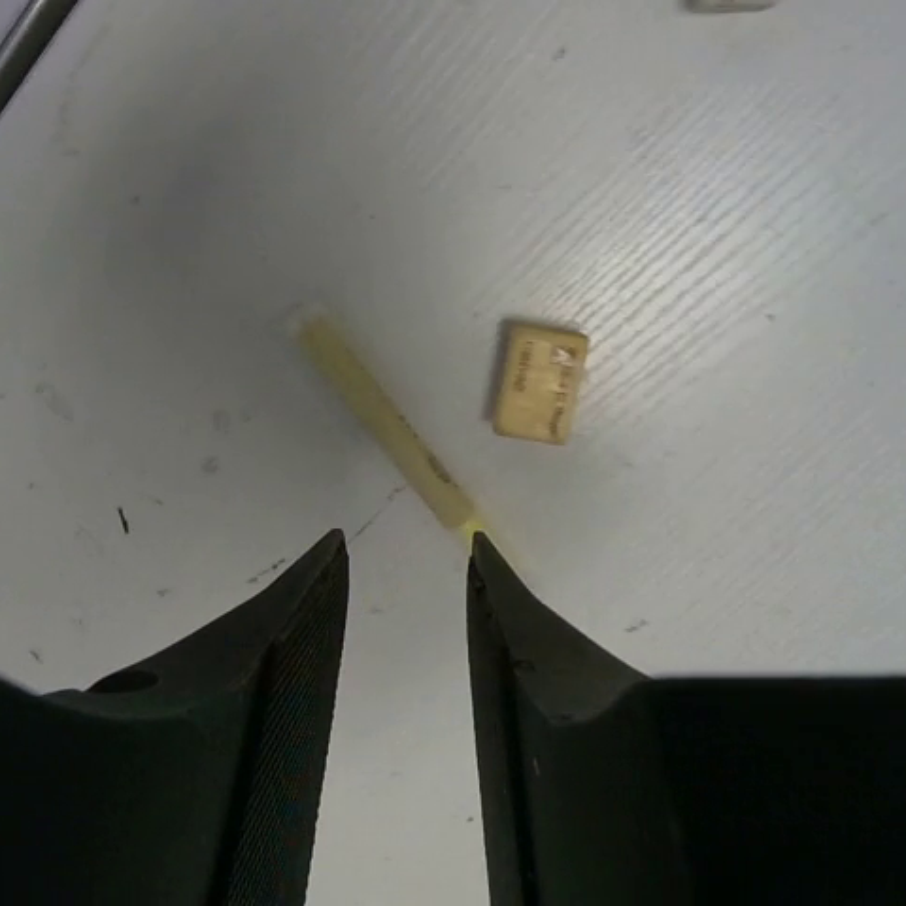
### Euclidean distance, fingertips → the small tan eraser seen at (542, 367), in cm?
My estimate: 8.5 centimetres.

